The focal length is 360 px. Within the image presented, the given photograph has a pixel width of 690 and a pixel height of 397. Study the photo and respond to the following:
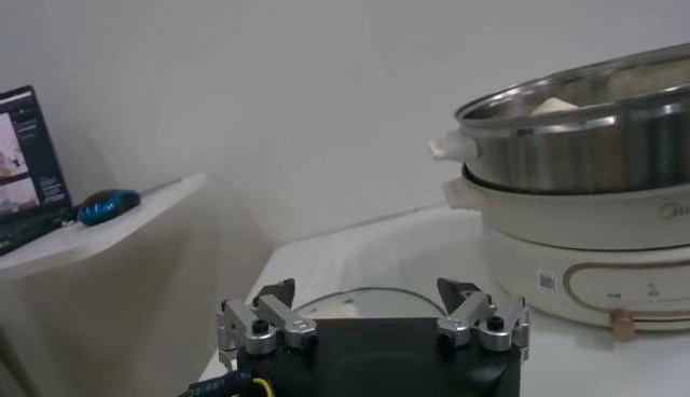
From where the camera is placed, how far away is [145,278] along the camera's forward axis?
2.861 ft

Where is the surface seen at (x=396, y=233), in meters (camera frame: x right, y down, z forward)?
(0.092, 0.061, 0.688)

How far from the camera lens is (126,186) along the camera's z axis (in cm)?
79.3

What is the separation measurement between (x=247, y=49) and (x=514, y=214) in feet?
1.910

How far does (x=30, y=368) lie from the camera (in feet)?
3.257

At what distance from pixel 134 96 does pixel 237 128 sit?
22.6 centimetres

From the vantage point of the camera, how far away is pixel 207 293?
873mm

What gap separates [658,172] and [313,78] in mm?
570

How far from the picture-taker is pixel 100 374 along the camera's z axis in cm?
98.0

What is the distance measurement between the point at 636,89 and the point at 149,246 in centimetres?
96.6

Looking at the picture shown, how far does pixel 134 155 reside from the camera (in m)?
0.773

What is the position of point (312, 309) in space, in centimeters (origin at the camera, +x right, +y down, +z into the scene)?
(-5.4, 15.7, 52.1)

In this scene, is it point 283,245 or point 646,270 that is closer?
point 646,270

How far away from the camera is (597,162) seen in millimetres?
283

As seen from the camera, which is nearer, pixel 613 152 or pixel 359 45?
pixel 613 152

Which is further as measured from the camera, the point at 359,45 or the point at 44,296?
the point at 44,296

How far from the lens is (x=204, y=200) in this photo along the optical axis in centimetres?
79.4

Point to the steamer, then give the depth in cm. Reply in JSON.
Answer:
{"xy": [582, 151], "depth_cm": 28.6}
